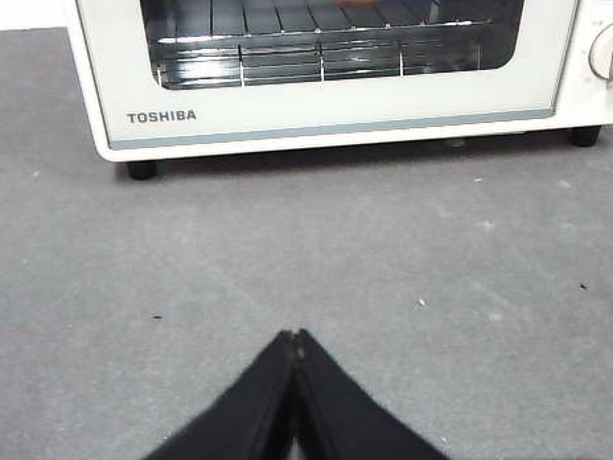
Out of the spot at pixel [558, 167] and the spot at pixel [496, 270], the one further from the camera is the spot at pixel [558, 167].
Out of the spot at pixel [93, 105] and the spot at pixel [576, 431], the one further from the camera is the spot at pixel [93, 105].
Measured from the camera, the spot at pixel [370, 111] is 38.6 cm away.
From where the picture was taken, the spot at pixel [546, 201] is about 37.8 cm away.
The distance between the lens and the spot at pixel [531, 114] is 40.2 cm.
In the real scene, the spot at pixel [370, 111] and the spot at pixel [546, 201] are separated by 12.3 cm, point to point.
